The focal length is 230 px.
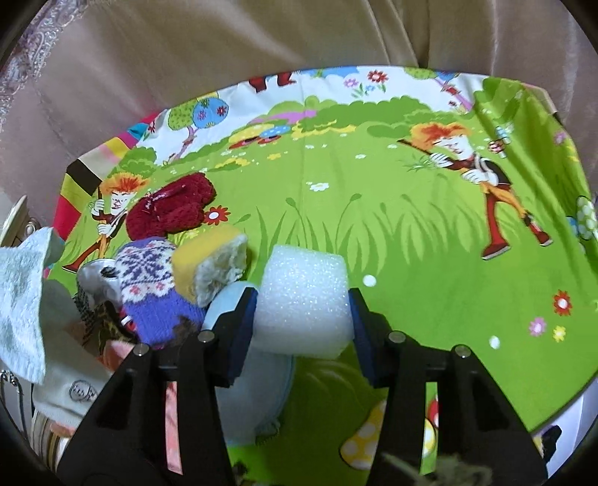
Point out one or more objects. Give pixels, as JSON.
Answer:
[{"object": "white garment", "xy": [75, 389]}]

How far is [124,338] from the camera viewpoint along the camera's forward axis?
13.4 centimetres

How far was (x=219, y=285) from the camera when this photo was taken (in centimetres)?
16.6

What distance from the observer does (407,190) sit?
0.738 feet

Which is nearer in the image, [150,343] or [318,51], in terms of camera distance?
[150,343]

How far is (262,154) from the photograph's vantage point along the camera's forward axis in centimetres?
33.0

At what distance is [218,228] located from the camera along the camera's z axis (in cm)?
17.5

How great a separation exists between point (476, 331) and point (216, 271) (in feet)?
0.658

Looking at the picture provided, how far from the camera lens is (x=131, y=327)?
15.4 centimetres

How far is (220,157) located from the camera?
1.187ft

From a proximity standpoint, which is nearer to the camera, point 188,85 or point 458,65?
point 458,65

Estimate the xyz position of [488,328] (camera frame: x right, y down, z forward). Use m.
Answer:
(0.144, 0.074, 0.122)

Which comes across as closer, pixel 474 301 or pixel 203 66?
pixel 474 301

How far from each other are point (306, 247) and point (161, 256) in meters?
0.137

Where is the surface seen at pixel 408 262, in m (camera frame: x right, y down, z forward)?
(0.088, 0.025, 0.176)

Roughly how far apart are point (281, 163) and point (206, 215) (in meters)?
0.122

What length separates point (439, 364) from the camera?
2.47 inches

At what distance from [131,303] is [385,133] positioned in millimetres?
371
